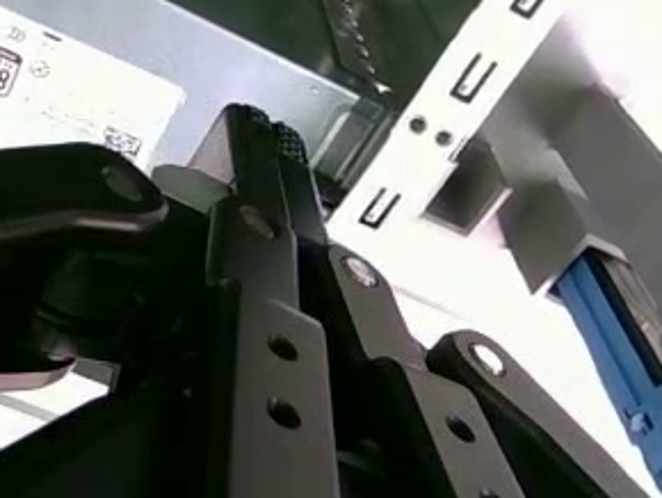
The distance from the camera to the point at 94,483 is 75mm.
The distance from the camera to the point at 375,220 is 222mm.
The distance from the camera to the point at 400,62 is 253mm.
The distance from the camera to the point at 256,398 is 84mm.
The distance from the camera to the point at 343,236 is 223mm.
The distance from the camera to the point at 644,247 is 326mm.
